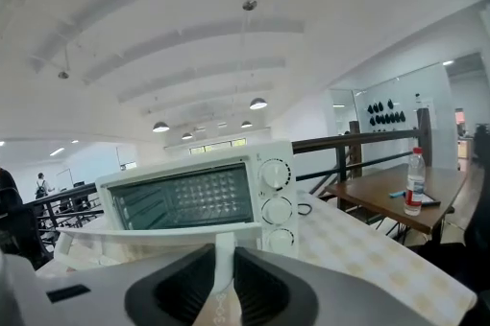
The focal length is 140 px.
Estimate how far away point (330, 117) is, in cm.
312.7
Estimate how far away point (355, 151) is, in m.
2.308
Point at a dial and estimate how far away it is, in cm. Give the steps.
Pixel: (277, 210)
Opposite edges: (262, 210), (291, 210)
Apparent size = 291 − 262 = 29 px
Actual size ≈ 5.0 cm
Depth = focal length × actual size ÷ apparent size = 140 × 5.0 ÷ 29 = 24.1 cm
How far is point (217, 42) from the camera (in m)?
2.660
